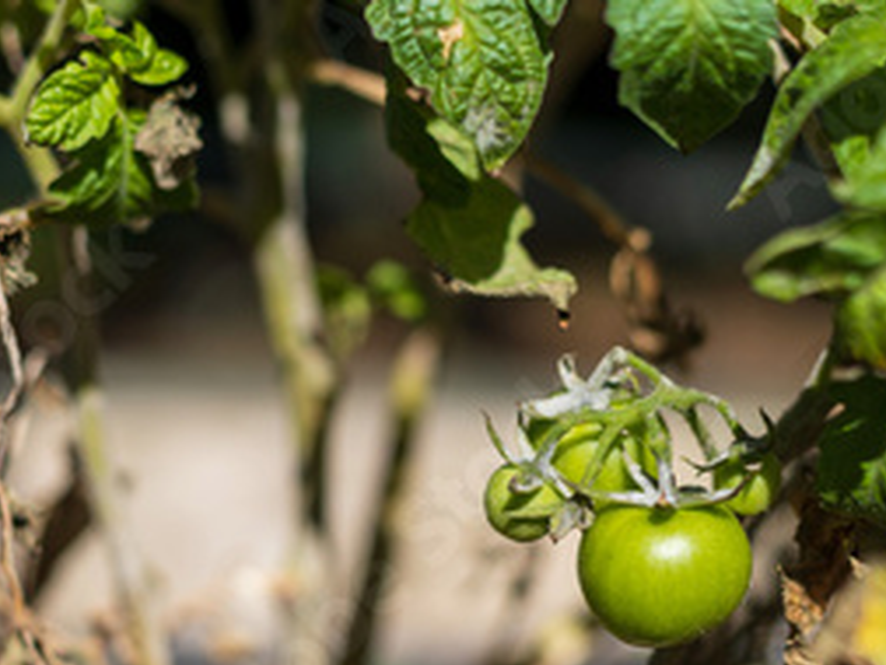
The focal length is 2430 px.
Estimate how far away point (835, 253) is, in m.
0.41
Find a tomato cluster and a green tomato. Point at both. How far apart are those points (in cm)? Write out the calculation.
Tomato cluster: pixel (635, 505), depth ≈ 48.0 cm
Green tomato: pixel (663, 572), depth ≈ 46.5 cm
Offset in the image plane ≈ 1.4 cm
Depth offset = 48.0 − 46.5 = 1.5 cm
Total distance = √(offset in the image plane² + depth offset²) = √(1.4² + 1.5²) = 2.1 cm
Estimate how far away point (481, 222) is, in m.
0.52
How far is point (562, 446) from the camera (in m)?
0.49
